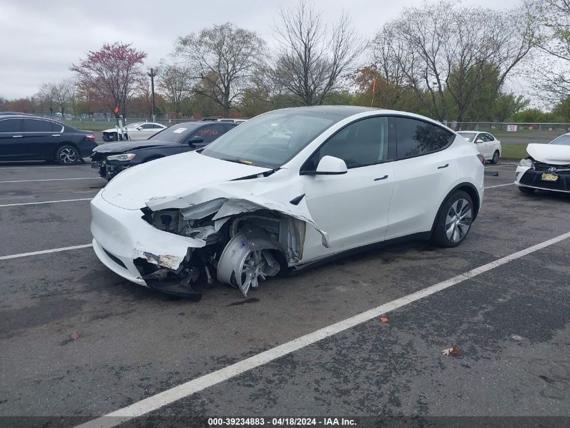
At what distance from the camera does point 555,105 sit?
23.5 metres

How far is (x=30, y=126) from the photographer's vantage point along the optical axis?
541 inches

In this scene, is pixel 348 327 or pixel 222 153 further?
pixel 222 153

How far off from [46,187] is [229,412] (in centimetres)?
904

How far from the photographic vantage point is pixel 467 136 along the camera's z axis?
1934 cm

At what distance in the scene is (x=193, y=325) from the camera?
12.2ft

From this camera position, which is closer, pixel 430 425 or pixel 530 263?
pixel 430 425

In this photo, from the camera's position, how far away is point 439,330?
3767 millimetres

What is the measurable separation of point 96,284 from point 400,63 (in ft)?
91.3

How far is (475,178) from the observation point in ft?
19.8

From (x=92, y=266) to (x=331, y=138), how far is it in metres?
2.87

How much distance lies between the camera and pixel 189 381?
2.99 m

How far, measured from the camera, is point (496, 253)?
232 inches

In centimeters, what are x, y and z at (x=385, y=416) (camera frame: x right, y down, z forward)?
(58, 117, 271)

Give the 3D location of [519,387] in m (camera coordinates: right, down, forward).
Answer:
(1.51, 1.12, 3.02)

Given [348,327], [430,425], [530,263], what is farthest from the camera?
[530,263]

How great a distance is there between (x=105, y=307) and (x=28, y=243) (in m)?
2.49

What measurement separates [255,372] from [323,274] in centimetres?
196

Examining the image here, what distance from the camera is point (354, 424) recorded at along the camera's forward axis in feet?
8.66

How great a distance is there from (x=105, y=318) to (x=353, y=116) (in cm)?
310

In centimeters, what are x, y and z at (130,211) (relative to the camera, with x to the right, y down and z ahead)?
(-130, -2, 394)

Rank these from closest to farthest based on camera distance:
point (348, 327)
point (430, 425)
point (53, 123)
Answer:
point (430, 425) → point (348, 327) → point (53, 123)

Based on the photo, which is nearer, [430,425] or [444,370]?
[430,425]
